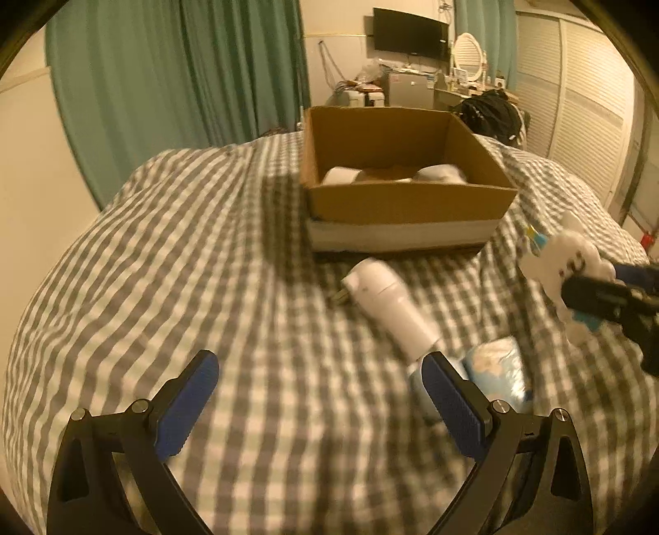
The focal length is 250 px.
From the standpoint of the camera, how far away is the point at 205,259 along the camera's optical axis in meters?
0.230

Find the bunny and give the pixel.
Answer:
[564,263]

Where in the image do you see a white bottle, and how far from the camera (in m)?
(391,304), 0.209 m

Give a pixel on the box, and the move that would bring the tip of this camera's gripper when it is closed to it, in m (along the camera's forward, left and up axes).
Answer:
[412, 202], offset (0.074, -0.081, 0.104)

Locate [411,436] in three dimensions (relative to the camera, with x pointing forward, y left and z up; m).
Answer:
(0.157, -0.069, -0.117)

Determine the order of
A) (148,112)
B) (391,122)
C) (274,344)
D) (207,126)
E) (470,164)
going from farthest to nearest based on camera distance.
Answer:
(207,126), (148,112), (391,122), (470,164), (274,344)

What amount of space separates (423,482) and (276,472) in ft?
0.332

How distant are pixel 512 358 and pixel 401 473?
129 millimetres

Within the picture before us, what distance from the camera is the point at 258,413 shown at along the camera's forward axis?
129 millimetres

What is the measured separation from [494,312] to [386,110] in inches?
11.62

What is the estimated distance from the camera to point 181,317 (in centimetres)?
17.0

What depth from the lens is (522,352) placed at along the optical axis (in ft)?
0.599

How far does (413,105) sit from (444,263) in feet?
6.262

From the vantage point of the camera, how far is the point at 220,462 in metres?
0.100

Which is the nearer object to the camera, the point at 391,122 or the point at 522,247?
the point at 522,247

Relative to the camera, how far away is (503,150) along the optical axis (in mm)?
386

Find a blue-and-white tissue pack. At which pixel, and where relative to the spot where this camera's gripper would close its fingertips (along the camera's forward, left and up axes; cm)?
[498,370], offset (2.9, -14.7, -3.8)

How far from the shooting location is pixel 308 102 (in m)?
1.764

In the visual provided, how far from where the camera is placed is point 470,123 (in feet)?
3.404

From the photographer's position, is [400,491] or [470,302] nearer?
[400,491]

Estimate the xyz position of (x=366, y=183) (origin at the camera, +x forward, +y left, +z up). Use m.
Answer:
(0.189, -0.037, 0.078)

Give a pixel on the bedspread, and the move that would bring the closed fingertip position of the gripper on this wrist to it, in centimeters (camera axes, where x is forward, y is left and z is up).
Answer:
[164,268], offset (5.4, 13.1, 4.6)
